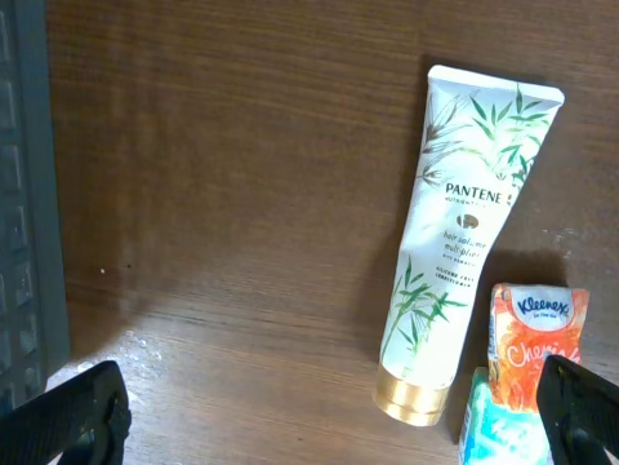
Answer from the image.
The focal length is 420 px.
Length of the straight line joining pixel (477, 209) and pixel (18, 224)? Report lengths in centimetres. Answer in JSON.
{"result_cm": 28}
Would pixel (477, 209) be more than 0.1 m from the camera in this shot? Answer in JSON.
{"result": true}
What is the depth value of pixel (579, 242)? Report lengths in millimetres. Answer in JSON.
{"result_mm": 255}
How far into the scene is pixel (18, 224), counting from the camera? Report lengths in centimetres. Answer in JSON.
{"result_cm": 27}
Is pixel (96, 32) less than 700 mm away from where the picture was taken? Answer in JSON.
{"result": true}
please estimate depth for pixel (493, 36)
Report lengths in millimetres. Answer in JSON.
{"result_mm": 237}
